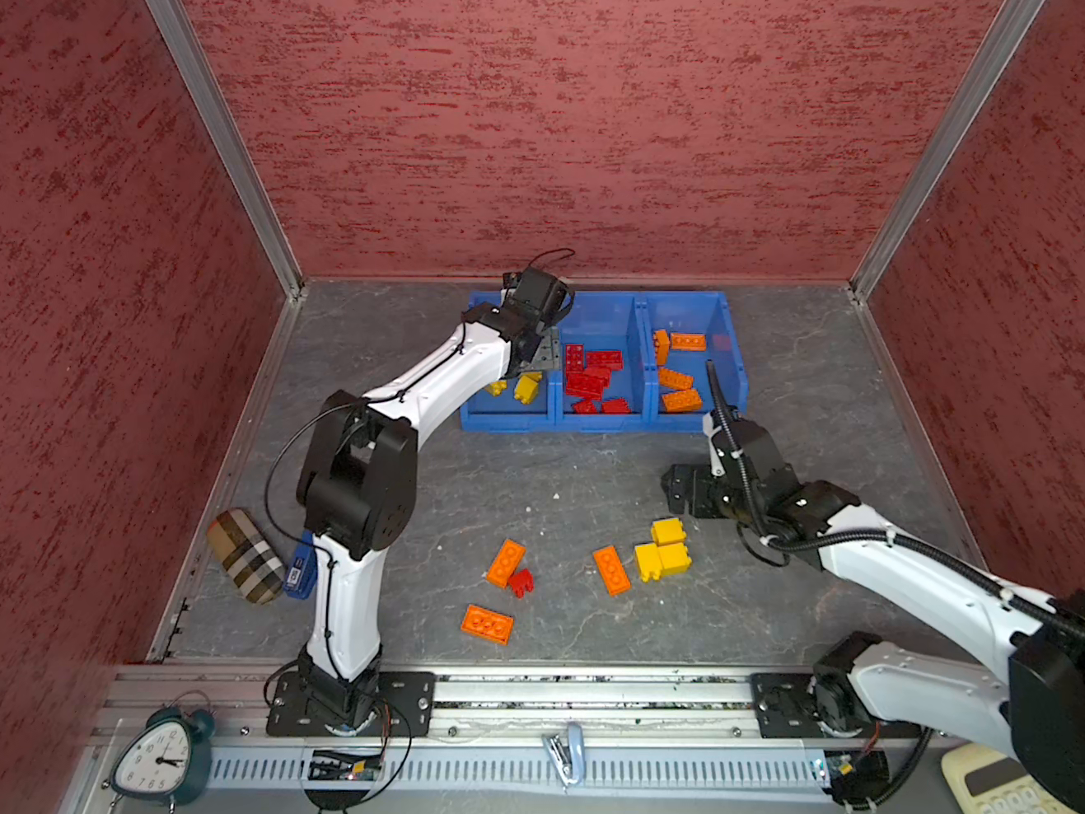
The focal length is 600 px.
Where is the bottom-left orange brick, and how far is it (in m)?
(493, 626), 0.809 m
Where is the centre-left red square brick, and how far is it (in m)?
(587, 376), 1.064 m
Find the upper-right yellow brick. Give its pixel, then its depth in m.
(666, 531), 0.883 m
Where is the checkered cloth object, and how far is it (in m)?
(261, 574), 0.836 m
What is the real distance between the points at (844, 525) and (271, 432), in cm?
89.6
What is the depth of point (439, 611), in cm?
83.8
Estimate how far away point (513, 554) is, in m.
0.884
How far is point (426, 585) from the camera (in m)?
0.859
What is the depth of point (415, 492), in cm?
56.9
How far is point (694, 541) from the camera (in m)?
0.902
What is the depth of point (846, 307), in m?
1.204
